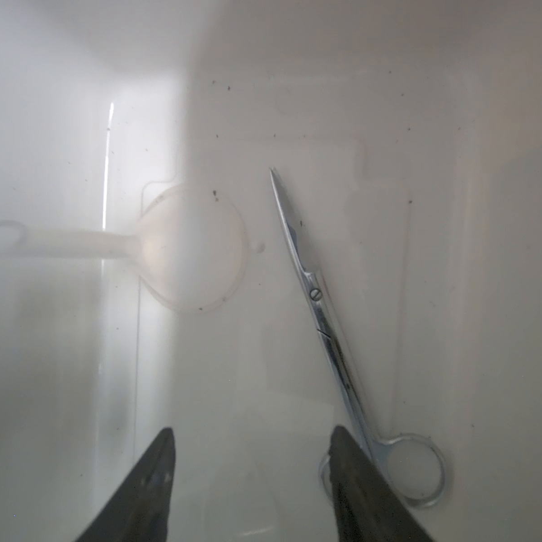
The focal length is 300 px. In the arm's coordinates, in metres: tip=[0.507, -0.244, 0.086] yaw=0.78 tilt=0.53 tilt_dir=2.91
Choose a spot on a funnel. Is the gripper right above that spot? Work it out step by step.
Funnel: pixel (183, 247)
Where the gripper would land: (285, 376)
Error right in the image ≈ -0.054 m
Error up in the image ≈ 0.062 m
Image right, in the arm's axes = (cos(yaw), sin(yaw)) = (cos(0.78), sin(0.78)) = (0.711, 0.703)
Image up, in the arm's axes = (-sin(yaw), cos(yaw)) = (-0.703, 0.711)
Move = error right * image right + error up * image up = -0.054 * (0.711, 0.703) + 0.062 * (-0.703, 0.711) = (-0.082, 0.006) m
New position = tip + move = (0.507, -0.244) + (-0.082, 0.006) = (0.425, -0.238) m
Distance to move = sqrt((-0.082)^2 + 0.006^2) = 0.082 m
Lined up (within 0.02 m)? 0.082 >= 0.02, so no
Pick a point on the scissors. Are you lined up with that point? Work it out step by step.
Scissors: pixel (379, 446)
Where the gripper would land: (285, 376)
Error right in the image ≈ 0.043 m
Error up in the image ≈ -0.027 m
Image right, in the arm's axes = (cos(yaw), sin(yaw)) = (cos(0.78), sin(0.78)) = (0.711, 0.703)
Image up, in the arm's axes = (-sin(yaw), cos(yaw)) = (-0.703, 0.711)
Move = error right * image right + error up * image up = 0.043 * (0.711, 0.703) + (-0.027) * (-0.703, 0.711) = (0.050, 0.011) m
New position = tip + move = (0.507, -0.244) + (0.050, 0.011) = (0.557, -0.233) m
Distance to move = sqrt(0.050^2 + 0.011^2) = 0.051 m
Lined up (within 0.02 m)? 0.051 >= 0.02, so no
